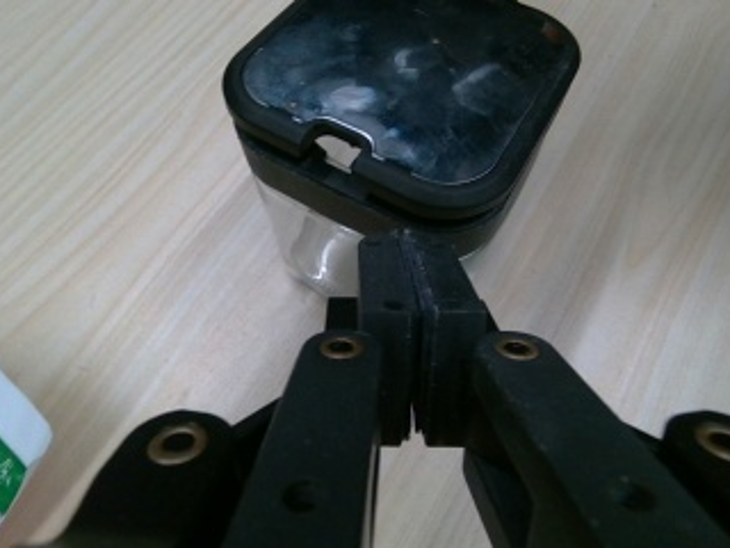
- Out of the point at (546, 259) and the point at (320, 149), which is closer in?
- The point at (320, 149).
- Out of the point at (637, 236) and the point at (475, 83), which is closer in?
- The point at (475, 83).
- Out of the point at (44, 190) and the point at (445, 304), which is closer in?
- The point at (445, 304).
- the camera and the point at (149, 364) more than 300 millimeters apart? Answer yes or no.
- No.
- What's the distance between the point at (320, 149) and the point at (44, 190) in millimetres?
- 166 millimeters.
